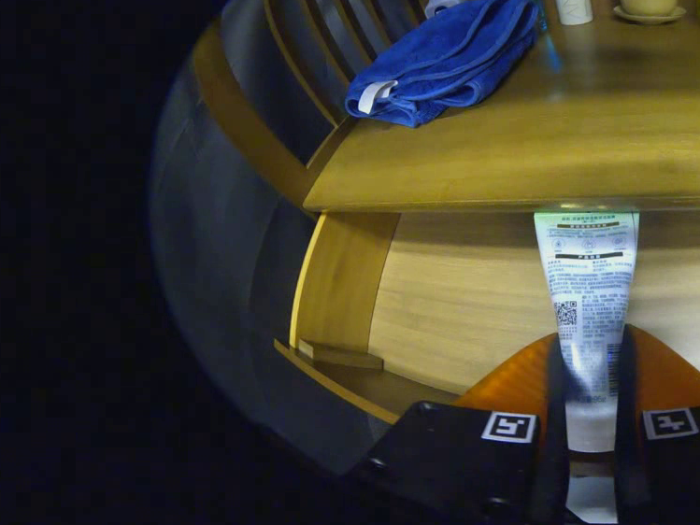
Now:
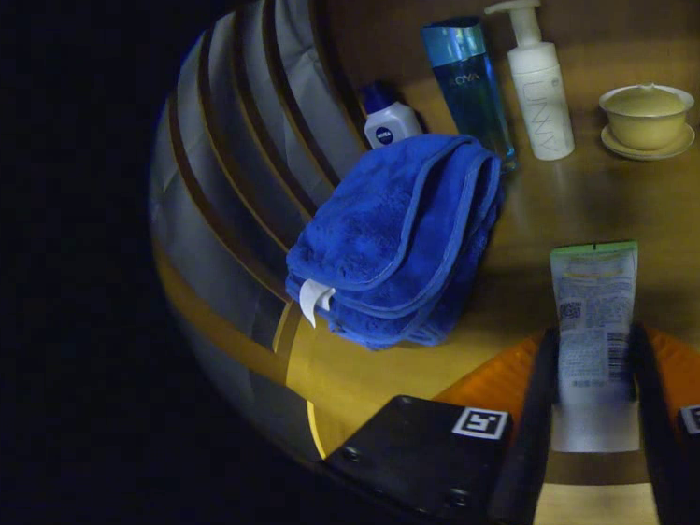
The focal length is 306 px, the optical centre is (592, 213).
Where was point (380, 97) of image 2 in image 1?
out of view
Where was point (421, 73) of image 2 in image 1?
out of view
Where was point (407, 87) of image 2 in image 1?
out of view
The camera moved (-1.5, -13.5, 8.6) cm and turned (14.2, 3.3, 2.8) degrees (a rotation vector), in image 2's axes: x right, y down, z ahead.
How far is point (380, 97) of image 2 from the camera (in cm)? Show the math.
Same point in image 1: out of view, so can't triangulate
Depth by eye ≈ 25.2 cm
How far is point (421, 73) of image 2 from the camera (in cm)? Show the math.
Same point in image 1: out of view, so can't triangulate
Depth by eye ≈ 27.0 cm
